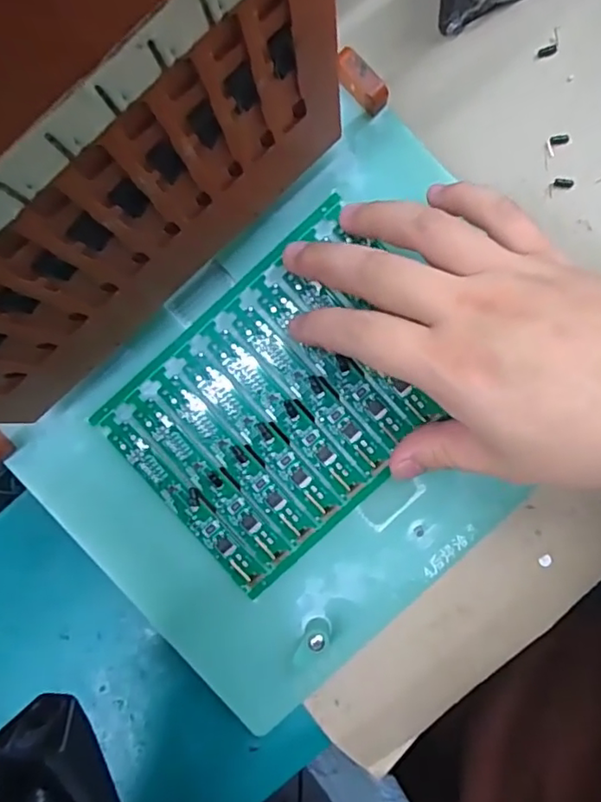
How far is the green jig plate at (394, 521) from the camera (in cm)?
28.8
